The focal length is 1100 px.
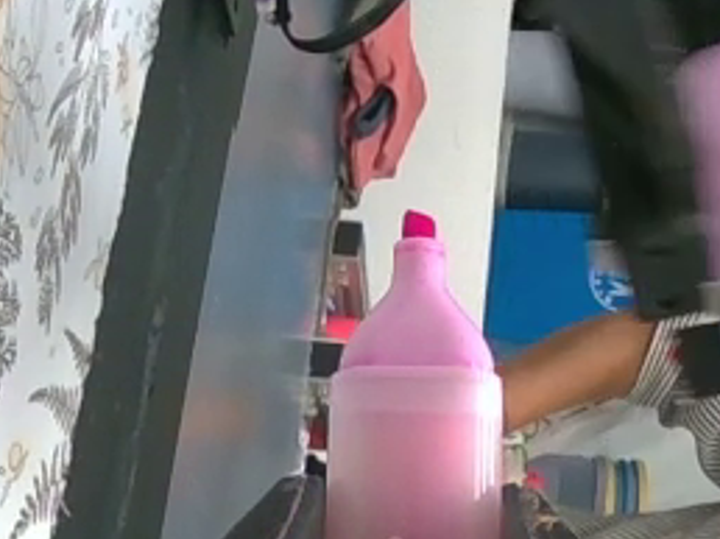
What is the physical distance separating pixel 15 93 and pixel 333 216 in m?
0.65

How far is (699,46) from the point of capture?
0.803ft

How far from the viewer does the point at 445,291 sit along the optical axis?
0.15 m

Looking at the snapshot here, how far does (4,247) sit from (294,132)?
419mm

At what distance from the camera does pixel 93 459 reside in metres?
0.34

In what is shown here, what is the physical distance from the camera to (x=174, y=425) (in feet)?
1.45

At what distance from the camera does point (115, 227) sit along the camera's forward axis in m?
0.35

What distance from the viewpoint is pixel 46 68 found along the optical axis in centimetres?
28.5

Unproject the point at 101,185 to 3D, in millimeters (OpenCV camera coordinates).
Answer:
(-76, -24, 333)

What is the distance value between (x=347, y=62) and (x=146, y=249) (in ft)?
1.65

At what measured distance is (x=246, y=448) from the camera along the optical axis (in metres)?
0.62

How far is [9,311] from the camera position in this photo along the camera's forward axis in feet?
0.89

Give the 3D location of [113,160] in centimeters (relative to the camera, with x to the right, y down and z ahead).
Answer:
(-7.5, -3.3, 34.3)

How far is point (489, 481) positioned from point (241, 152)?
40.3cm

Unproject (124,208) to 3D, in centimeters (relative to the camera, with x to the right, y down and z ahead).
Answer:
(-7.5, -1.9, 35.7)

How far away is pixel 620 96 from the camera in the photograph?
222 mm
